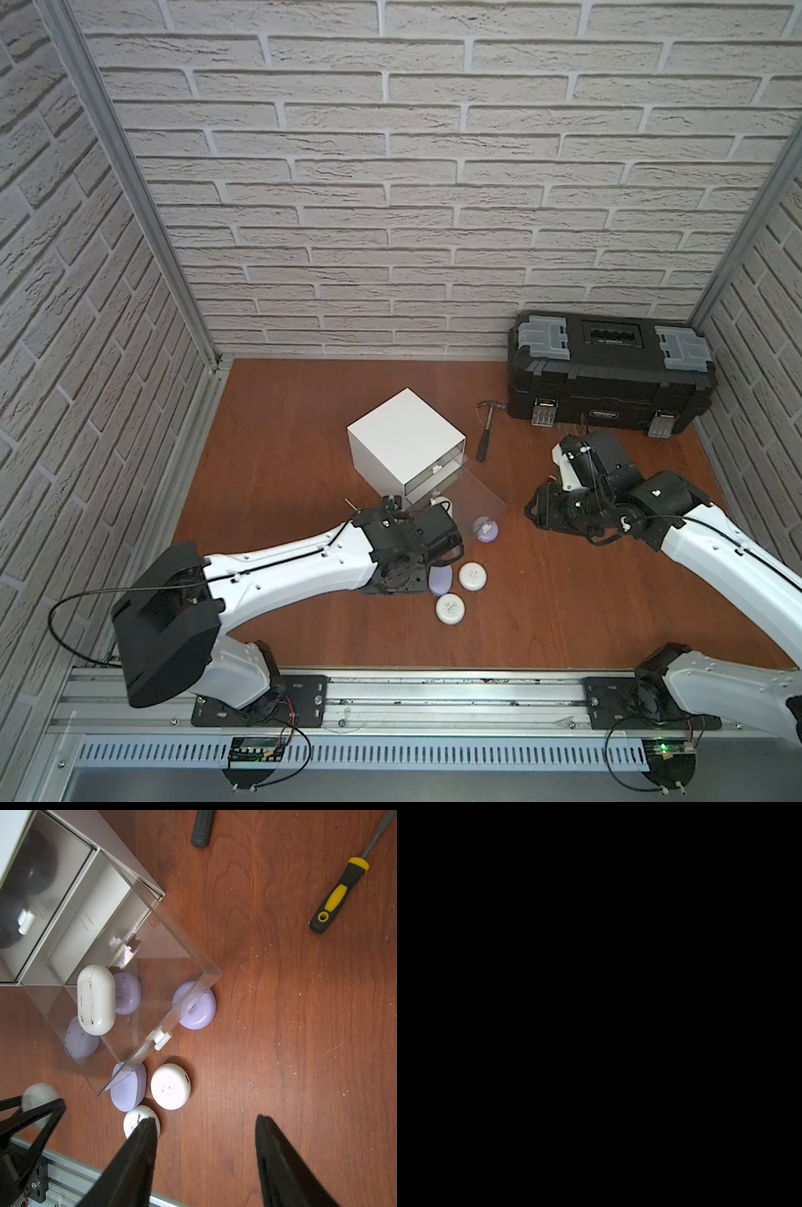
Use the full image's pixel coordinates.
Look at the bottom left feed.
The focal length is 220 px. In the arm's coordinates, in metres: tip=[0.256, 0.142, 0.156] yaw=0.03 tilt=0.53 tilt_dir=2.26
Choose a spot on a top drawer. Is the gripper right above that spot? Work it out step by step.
Top drawer: at (4, 926)
Going straight down, the gripper lands at: (258, 1049)
Error right in the picture ≈ -0.179 m
Error up in the picture ≈ 0.102 m
Picture right, in the arm's axes = (cos(yaw), sin(yaw)) = (cos(0.03), sin(0.03)) = (1.000, 0.030)
Picture up, in the arm's axes = (-sin(yaw), cos(yaw)) = (-0.030, 1.000)
Move = error right × picture right + error up × picture up = -0.179 × (1.000, 0.030) + 0.102 × (-0.030, 1.000) = (-0.182, 0.097) m
Goal = tip + move = (0.256, 0.142) + (-0.182, 0.097) = (0.074, 0.239) m
Distance to move = √((-0.182)² + 0.097²) = 0.206 m
Lined up (within 0.02 m)? 0.206 ≥ 0.02, so no
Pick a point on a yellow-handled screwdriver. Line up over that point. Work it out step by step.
Yellow-handled screwdriver: at (338, 896)
Going straight down, the gripper lands at: (258, 1049)
Error right in the picture ≈ 0.068 m
Error up in the picture ≈ 0.131 m
Picture right, in the arm's axes = (cos(yaw), sin(yaw)) = (cos(0.03), sin(0.03)) = (1.000, 0.030)
Picture up, in the arm's axes = (-sin(yaw), cos(yaw)) = (-0.030, 1.000)
Move = error right × picture right + error up × picture up = 0.068 × (1.000, 0.030) + 0.131 × (-0.030, 1.000) = (0.064, 0.133) m
Goal = tip + move = (0.256, 0.142) + (0.064, 0.133) = (0.320, 0.275) m
Distance to move = √(0.064² + 0.133²) = 0.148 m
Already lined up (within 0.02 m)? 0.148 ≥ 0.02, so no
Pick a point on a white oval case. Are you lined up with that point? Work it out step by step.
White oval case: at (96, 999)
Going straight down, the gripper lands at: (258, 1049)
Error right in the picture ≈ -0.144 m
Error up in the picture ≈ 0.048 m
Picture right, in the arm's axes = (cos(yaw), sin(yaw)) = (cos(0.03), sin(0.03)) = (1.000, 0.030)
Picture up, in the arm's axes = (-sin(yaw), cos(yaw)) = (-0.030, 1.000)
Move = error right × picture right + error up × picture up = -0.144 × (1.000, 0.030) + 0.048 × (-0.030, 1.000) = (-0.145, 0.044) m
Goal = tip + move = (0.256, 0.142) + (-0.145, 0.044) = (0.111, 0.186) m
Distance to move = √((-0.145)² + 0.044²) = 0.152 m
Lined up (within 0.02 m)? 0.152 ≥ 0.02, so no
